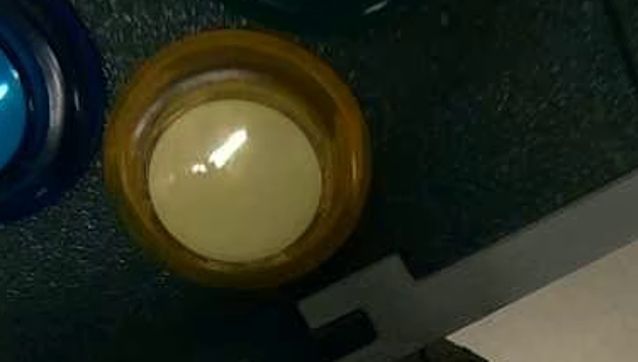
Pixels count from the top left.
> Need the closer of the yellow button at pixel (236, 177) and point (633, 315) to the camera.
the yellow button at pixel (236, 177)
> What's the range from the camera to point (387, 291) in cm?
10.1 centimeters
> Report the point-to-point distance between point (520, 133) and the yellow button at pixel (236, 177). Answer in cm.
3.8 centimeters
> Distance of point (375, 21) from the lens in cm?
9.0 centimeters
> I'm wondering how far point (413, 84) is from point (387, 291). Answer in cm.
2.9 centimeters
